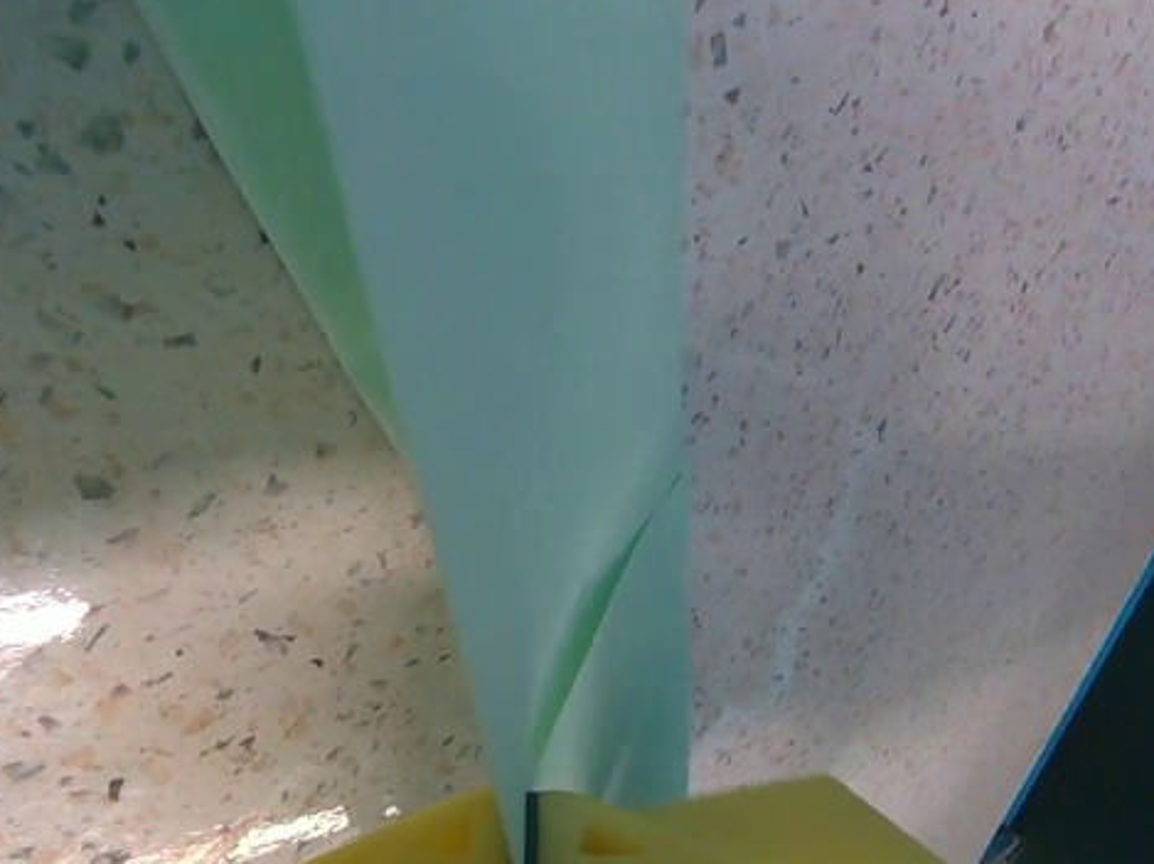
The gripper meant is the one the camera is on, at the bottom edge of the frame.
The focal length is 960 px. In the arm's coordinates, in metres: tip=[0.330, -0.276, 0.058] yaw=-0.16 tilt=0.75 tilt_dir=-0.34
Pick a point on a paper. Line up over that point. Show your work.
Paper: at (490, 48)
Spot straight below the gripper: (281, 603)
Gap right in the image: about 0.037 m
Gap up in the image: about 0.062 m
Image right, in the arm's axes = (cos(yaw), sin(yaw)) = (cos(-0.16), sin(-0.16)) = (0.987, -0.159)
Image up, in the arm's axes = (-sin(yaw), cos(yaw)) = (0.159, 0.987)
Move = gap right * image right + gap up * image up = 0.037 * (0.987, -0.159) + 0.062 * (0.159, 0.987) = (0.046, 0.055) m
Target = tip + move = (0.330, -0.276) + (0.046, 0.055) = (0.376, -0.221) m
Length of the move = sqrt(0.046^2 + 0.055^2) = 0.072 m
Lined up already (within 0.02 m)? 0.072 >= 0.02, so no
